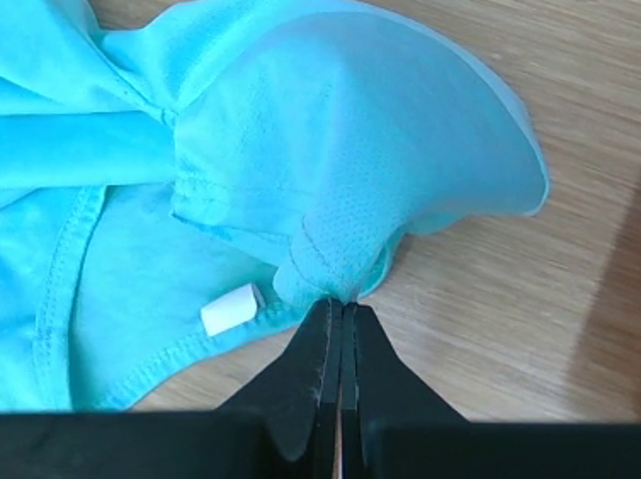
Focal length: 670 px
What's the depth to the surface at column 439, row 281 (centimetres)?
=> Approximately 28.7 centimetres.
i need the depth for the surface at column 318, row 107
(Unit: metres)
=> Approximately 0.177 metres.
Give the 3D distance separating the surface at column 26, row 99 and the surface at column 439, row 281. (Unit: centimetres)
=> Approximately 19.8 centimetres.
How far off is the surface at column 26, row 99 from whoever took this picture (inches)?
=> Approximately 11.7 inches.
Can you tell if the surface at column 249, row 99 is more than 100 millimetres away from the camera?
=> Yes.
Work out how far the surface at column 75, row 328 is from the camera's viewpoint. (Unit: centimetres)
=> Approximately 31.5 centimetres.
